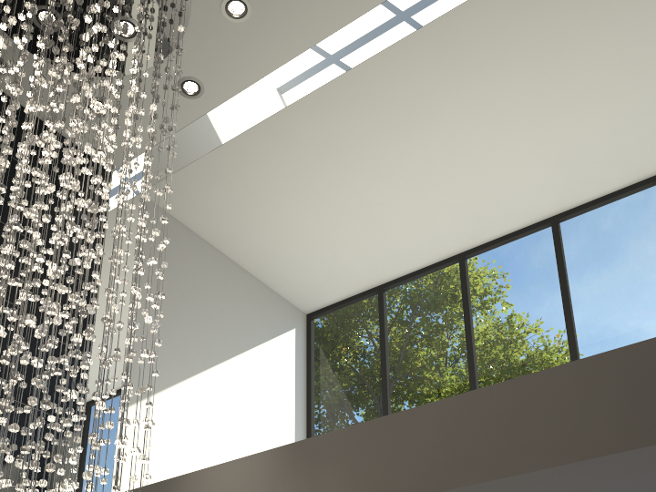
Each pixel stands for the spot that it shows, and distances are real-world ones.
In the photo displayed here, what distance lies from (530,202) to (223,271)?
2735 millimetres

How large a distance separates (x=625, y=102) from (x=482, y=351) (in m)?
2.14

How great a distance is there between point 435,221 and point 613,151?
149 centimetres

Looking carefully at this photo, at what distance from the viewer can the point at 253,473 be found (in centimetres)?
452

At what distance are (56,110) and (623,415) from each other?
318cm

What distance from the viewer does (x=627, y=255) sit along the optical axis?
21.4 ft

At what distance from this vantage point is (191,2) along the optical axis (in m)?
5.42

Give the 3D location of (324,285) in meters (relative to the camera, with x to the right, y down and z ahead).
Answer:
(-0.03, 0.39, 7.88)

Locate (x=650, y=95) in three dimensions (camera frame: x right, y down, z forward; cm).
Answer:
(227, -101, 607)

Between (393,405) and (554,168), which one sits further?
(393,405)

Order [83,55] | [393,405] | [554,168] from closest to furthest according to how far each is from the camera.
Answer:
[83,55], [554,168], [393,405]

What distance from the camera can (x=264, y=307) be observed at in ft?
25.2

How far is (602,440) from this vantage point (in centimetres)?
343

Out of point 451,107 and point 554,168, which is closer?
point 451,107

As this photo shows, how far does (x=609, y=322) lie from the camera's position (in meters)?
6.29

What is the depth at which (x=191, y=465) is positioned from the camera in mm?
5975

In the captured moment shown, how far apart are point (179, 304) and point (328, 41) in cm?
236

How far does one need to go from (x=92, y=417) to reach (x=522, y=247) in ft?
13.0

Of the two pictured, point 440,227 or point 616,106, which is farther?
point 440,227

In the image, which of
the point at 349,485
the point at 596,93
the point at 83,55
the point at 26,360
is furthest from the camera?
the point at 596,93

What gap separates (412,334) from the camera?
737 centimetres

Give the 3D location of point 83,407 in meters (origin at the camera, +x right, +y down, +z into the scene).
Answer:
(-1.32, 0.85, 4.14)

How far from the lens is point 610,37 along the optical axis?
5690mm
